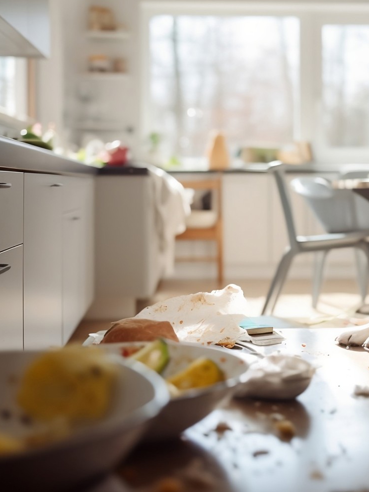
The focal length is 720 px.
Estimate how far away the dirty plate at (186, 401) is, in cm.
63.0
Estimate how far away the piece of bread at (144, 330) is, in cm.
95.2
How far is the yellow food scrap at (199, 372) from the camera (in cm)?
69.4
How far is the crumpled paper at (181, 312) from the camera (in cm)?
128.6
